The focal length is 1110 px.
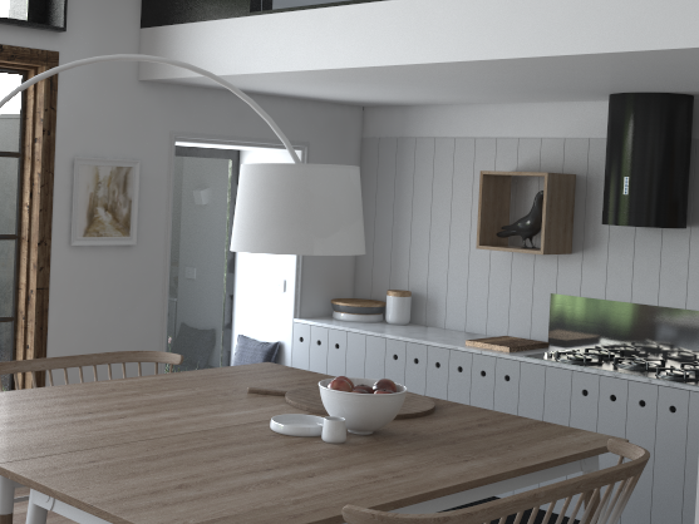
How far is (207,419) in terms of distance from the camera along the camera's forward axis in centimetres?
403

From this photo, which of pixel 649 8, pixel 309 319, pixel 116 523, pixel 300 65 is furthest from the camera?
pixel 309 319

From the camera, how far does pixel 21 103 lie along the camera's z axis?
18.5 feet

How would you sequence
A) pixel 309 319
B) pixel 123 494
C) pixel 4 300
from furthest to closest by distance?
pixel 309 319 > pixel 4 300 > pixel 123 494

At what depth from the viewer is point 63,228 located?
18.8ft

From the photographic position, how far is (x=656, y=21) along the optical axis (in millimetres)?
4036

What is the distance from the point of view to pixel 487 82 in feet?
17.9

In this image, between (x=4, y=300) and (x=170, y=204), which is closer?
(x=4, y=300)

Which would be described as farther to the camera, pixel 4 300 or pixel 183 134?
pixel 183 134

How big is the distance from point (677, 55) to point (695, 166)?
6.17 feet

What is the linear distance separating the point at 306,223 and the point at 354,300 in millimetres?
3858

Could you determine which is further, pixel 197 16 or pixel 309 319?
pixel 309 319

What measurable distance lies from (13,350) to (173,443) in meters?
2.42

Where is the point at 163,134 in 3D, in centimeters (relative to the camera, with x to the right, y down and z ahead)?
(-105, -72, 619)

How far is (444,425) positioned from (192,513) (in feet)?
4.89

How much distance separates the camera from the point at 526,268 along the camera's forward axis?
6.64 meters

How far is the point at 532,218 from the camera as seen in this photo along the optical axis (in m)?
6.37

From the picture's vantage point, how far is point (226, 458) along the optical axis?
349 cm

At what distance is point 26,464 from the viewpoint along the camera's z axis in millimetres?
3254

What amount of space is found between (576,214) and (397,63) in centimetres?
202

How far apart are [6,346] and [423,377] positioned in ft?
7.68

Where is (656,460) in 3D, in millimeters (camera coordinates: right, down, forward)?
(1463, 947, 5525)

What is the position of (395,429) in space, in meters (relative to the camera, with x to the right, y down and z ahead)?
(0.16, 0.60, 4.06)
